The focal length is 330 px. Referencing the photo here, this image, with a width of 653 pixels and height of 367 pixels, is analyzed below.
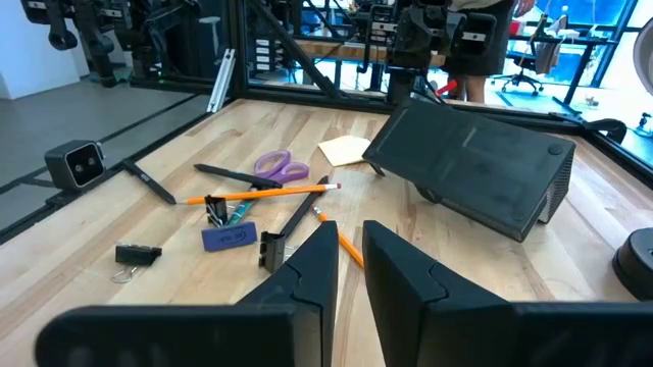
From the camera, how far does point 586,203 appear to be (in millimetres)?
428

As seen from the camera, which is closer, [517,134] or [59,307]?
[59,307]

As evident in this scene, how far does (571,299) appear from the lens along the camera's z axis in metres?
0.28

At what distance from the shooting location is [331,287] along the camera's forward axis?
6.8 centimetres

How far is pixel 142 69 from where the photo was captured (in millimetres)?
774

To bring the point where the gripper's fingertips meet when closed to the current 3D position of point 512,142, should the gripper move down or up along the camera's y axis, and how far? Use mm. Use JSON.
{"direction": "up", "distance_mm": 62}

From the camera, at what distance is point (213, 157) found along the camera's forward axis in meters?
0.48

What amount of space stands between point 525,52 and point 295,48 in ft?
14.39

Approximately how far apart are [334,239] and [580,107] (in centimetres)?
467.8

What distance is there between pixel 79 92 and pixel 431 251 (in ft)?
14.11

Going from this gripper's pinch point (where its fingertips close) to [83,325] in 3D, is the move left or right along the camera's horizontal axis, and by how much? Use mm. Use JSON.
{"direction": "left", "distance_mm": 36}

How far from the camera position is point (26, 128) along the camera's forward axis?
2558mm

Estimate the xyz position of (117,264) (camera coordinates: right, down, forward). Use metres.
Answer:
(-0.180, 0.072, 0.287)

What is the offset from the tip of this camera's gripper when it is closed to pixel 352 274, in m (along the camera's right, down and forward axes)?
(0.014, 0.063, 0.184)

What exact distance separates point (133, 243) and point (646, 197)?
2.112 ft

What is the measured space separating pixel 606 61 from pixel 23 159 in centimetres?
566.4

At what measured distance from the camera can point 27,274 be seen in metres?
0.27

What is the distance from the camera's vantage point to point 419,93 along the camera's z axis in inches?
27.35

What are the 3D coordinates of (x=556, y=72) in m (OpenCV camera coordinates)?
(2.793, -1.319, 3.959)

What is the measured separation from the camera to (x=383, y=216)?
376 millimetres

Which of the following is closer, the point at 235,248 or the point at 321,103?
the point at 235,248

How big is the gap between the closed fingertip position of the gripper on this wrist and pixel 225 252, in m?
0.23

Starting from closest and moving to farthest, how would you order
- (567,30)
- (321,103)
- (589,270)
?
(589,270) < (321,103) < (567,30)

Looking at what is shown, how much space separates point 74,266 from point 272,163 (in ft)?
0.85

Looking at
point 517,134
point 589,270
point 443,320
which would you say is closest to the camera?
point 443,320

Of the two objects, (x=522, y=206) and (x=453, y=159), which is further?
(x=453, y=159)

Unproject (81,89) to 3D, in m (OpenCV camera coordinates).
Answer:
(-2.652, -1.014, 3.579)
